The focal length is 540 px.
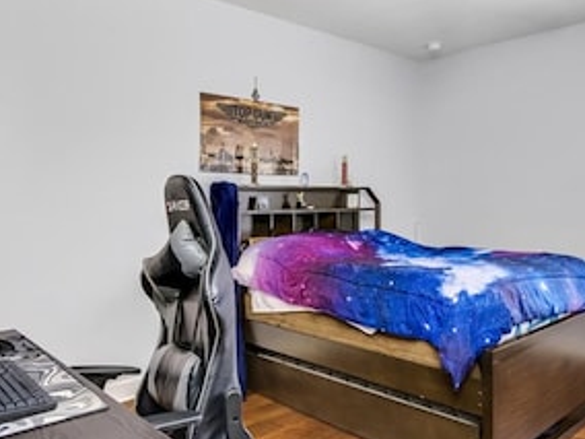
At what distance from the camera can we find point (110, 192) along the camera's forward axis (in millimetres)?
3596

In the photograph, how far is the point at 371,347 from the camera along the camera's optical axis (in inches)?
105

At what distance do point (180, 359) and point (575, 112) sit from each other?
12.0ft

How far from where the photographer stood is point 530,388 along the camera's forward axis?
7.76ft

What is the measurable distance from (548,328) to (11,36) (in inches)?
128

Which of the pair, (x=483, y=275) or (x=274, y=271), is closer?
(x=483, y=275)

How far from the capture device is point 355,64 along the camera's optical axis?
4799mm

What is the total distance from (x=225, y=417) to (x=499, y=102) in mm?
3923

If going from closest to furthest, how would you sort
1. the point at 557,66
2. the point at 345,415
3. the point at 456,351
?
the point at 456,351
the point at 345,415
the point at 557,66

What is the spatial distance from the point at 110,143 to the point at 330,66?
6.44 ft

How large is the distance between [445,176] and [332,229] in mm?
1343

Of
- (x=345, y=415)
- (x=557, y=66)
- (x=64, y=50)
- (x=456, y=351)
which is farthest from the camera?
(x=557, y=66)

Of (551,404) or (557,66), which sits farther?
(557,66)

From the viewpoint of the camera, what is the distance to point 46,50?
11.0ft

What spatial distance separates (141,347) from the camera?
3.71 metres

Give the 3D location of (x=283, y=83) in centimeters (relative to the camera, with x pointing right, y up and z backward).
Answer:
(-3, 108, -432)

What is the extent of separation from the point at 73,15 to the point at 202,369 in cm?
262

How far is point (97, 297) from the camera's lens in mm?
3549

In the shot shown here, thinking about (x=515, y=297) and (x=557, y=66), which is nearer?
(x=515, y=297)

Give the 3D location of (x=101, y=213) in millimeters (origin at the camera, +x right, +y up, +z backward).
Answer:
(-1107, 46, -3574)

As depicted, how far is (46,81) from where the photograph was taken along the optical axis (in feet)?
11.0

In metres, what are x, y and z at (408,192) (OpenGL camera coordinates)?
(1.20, 0.27, -5.25)

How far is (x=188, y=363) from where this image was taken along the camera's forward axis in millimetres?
1676
